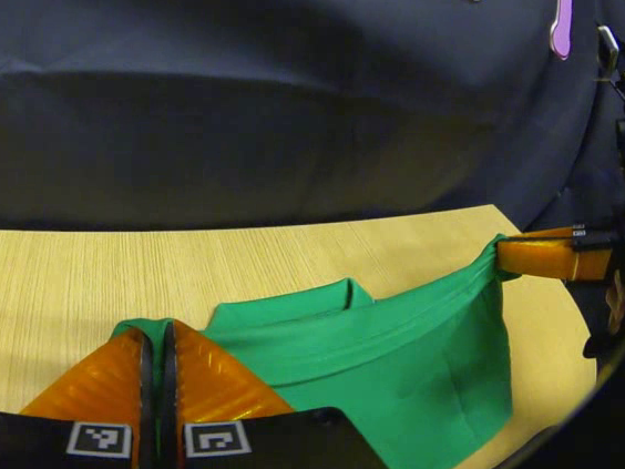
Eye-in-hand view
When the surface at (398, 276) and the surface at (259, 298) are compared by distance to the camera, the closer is the surface at (259, 298).
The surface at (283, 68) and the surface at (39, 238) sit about 11.3 inches from each other.
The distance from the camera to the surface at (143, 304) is 10.1 inches.
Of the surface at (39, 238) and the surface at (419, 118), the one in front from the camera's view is the surface at (39, 238).
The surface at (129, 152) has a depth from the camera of 10.2 inches.
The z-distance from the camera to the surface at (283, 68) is 10.7 inches.
